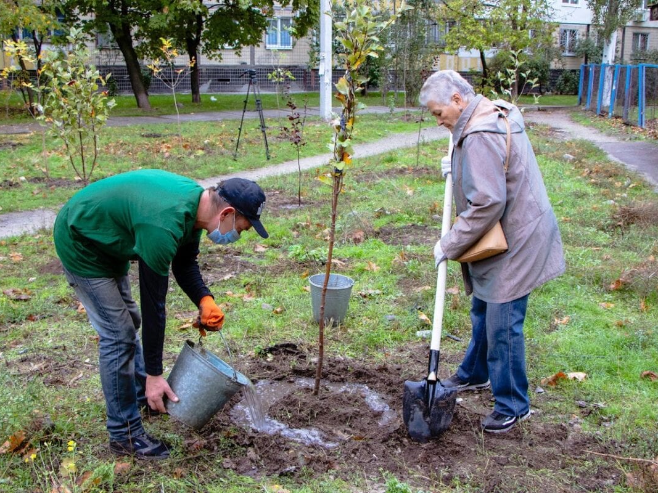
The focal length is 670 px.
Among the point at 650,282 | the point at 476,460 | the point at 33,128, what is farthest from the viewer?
the point at 33,128

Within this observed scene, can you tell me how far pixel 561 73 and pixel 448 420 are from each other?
35.7 meters

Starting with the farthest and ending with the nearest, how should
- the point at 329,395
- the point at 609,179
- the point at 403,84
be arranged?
the point at 403,84, the point at 609,179, the point at 329,395

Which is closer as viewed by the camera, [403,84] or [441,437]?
[441,437]

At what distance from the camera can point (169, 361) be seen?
176 inches

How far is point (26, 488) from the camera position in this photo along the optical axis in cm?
307

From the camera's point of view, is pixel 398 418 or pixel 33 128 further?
pixel 33 128

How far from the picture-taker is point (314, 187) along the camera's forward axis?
1007 centimetres

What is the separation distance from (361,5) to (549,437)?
2.46 m

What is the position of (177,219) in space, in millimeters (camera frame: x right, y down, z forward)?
(-639, -116, 2842)

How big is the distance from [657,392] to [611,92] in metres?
20.3

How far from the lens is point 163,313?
3033mm

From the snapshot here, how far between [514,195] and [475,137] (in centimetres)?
36

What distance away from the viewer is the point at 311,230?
7.53 metres

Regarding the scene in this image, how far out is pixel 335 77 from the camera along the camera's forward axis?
1341 inches

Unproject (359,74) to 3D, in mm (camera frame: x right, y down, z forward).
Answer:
(164, -935, 3651)

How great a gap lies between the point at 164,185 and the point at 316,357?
2.11 m

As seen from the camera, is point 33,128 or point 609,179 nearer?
point 609,179

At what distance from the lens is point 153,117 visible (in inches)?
769

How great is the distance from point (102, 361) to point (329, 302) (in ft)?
6.79

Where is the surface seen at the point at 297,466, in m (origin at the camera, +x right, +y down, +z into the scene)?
(-0.16, 1.09, 3.33)

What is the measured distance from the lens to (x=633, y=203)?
311 inches

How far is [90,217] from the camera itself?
295cm
